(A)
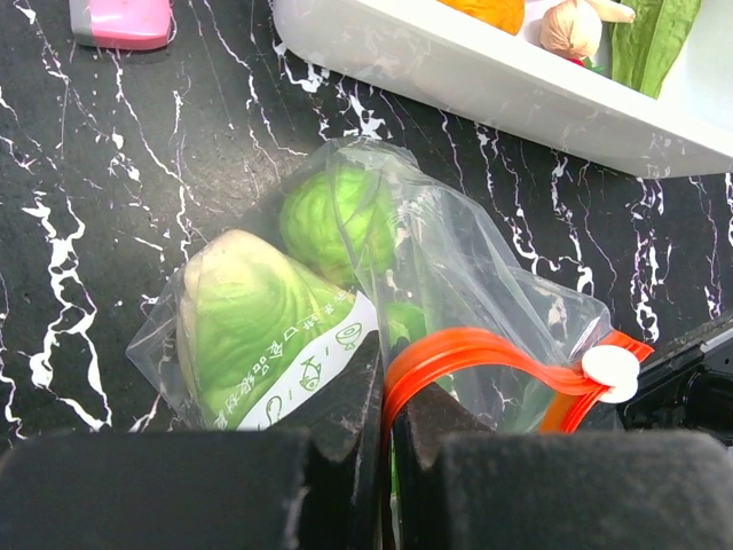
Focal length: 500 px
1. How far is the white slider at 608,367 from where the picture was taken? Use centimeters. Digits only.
13.8
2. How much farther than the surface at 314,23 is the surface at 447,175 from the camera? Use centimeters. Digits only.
10.8
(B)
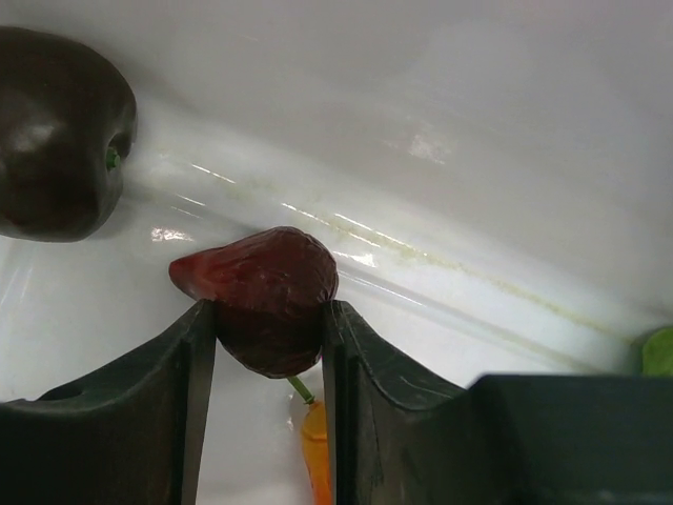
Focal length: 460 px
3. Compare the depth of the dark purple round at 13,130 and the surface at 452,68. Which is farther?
surface at 452,68
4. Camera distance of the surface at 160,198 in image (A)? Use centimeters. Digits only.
32.5
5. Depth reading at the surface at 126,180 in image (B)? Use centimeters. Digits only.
16.3
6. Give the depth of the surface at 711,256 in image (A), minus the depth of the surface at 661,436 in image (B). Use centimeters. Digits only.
46.1
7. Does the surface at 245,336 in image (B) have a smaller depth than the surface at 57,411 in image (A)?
Yes.
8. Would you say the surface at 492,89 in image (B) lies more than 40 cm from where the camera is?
No.
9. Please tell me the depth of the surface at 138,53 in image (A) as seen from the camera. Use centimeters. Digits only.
31.9
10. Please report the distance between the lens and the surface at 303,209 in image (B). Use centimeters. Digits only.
17.8
